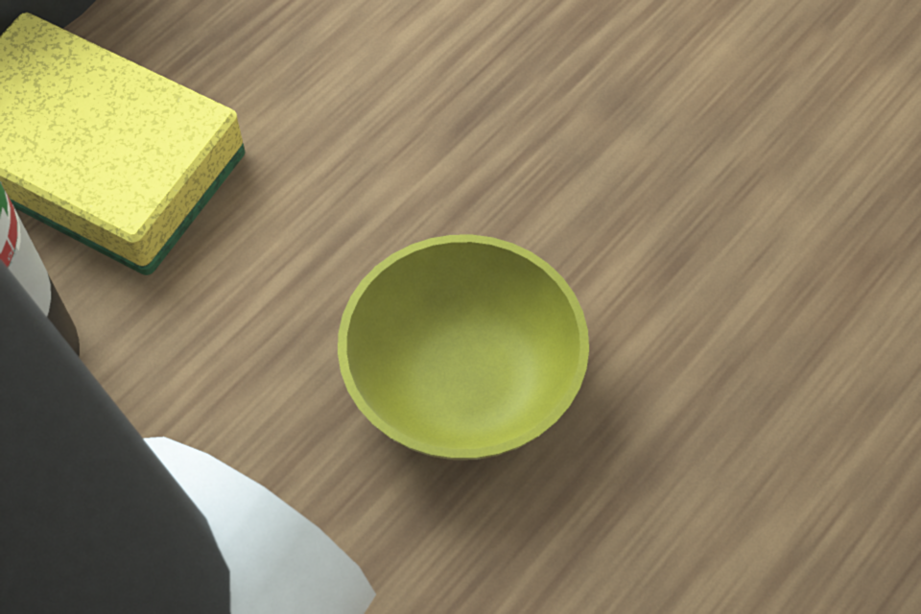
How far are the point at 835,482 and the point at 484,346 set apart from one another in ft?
0.42

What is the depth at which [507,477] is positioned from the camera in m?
0.48

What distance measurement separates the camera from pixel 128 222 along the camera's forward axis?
49.7 centimetres

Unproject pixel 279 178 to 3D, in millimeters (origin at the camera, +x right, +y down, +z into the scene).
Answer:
(-69, -49, 537)

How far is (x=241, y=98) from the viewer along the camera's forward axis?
0.56m

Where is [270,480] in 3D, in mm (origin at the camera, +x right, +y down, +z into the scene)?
(-65, 59, 478)

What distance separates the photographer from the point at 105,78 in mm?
528

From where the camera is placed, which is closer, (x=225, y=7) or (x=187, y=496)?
(x=187, y=496)

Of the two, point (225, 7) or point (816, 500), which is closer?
point (816, 500)

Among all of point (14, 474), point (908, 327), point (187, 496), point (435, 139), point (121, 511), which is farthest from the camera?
point (435, 139)

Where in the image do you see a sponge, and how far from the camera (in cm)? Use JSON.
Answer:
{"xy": [106, 144], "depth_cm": 51.3}

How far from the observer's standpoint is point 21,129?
0.52 metres

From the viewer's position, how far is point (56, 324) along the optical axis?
0.47 meters

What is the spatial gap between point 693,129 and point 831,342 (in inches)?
4.00

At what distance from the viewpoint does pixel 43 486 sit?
0.23 m

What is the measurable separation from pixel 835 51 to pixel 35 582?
0.42 metres

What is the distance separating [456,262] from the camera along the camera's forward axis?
498 millimetres

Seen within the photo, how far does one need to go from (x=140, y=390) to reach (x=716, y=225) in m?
0.22
